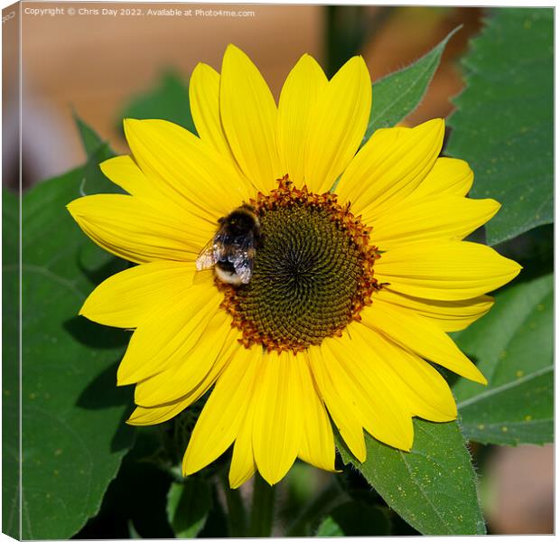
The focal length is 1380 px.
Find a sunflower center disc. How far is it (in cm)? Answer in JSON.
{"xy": [303, 271], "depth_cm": 34.1}
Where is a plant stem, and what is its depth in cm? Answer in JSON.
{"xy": [262, 509], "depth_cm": 35.9}
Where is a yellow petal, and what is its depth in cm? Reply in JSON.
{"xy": [445, 269], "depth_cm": 33.0}
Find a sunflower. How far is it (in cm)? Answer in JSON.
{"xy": [307, 269], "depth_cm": 34.1}
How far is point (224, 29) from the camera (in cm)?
39.0
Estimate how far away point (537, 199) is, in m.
0.38
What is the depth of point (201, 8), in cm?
36.8
